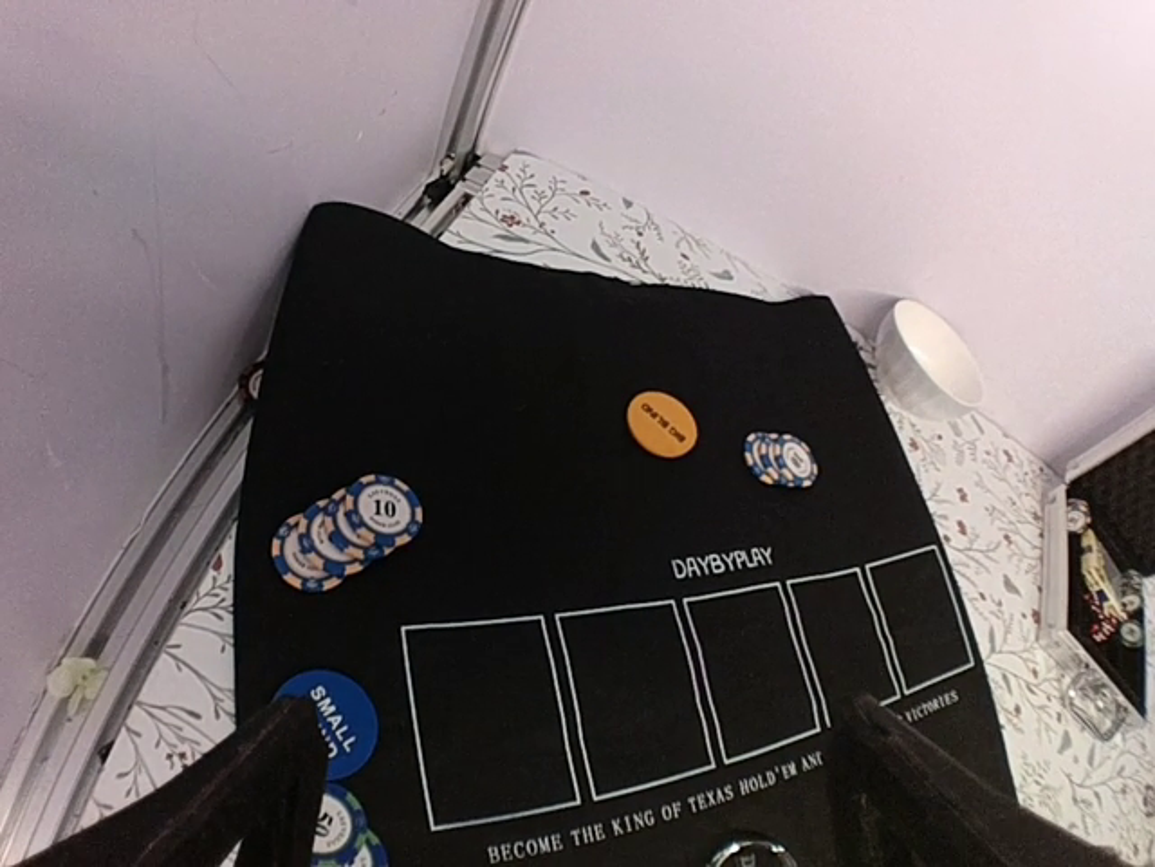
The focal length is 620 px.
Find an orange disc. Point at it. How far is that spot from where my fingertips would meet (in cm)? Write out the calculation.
Where the fingertips would meet: at (574, 737), depth ≈ 9.4 cm
Orange disc: at (659, 419), depth ≈ 39.2 cm
Ahead = object depth − fingertip depth = 39.2 − 9.4 = 29.8 cm
Right of the fingertips ≈ 5.6 cm
Down from the fingertips ≈ -5.6 cm
Straight-line distance = √(ahead² + right² + down²) = √(29.8² + 5.6² + (-5.6)²) = 30.8 cm
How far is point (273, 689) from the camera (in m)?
0.23
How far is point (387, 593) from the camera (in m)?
0.28
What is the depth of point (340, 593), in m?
0.27
